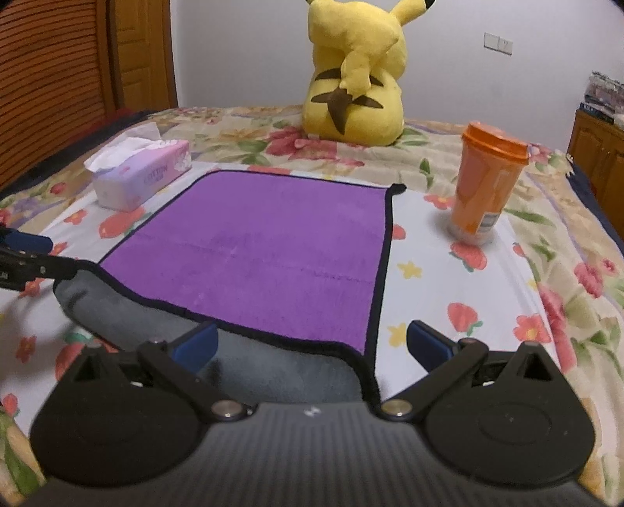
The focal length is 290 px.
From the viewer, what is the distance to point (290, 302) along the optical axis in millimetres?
232

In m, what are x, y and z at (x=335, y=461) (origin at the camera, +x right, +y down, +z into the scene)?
(0.004, 0.036, 0.041)

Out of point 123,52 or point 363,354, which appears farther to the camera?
point 123,52

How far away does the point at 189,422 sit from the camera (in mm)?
48

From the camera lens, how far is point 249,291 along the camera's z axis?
23.9 cm

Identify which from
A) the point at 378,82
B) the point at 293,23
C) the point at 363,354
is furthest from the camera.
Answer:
the point at 293,23

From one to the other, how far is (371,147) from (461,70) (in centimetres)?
112.1

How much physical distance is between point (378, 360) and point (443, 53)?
1.572 metres

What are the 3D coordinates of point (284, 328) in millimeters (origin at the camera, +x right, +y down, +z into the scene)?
(-22, 54, 211)

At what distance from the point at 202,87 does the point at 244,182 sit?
5.355 feet

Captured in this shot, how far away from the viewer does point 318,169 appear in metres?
0.493

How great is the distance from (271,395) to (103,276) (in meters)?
0.190

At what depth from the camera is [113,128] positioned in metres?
0.657

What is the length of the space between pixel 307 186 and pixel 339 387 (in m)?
0.292

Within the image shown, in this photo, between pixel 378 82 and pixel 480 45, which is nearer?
pixel 378 82

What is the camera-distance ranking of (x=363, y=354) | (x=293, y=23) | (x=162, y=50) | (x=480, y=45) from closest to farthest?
(x=363, y=354) < (x=480, y=45) < (x=293, y=23) < (x=162, y=50)

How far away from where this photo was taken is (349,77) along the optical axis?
0.483 meters

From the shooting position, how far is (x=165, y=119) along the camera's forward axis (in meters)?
0.754

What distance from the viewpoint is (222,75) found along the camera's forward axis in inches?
57.87

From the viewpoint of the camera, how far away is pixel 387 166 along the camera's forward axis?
0.521 meters

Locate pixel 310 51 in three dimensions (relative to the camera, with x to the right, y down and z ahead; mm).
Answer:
(-17, -1113, 1284)

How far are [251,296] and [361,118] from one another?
464 millimetres

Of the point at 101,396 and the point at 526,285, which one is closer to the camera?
the point at 101,396
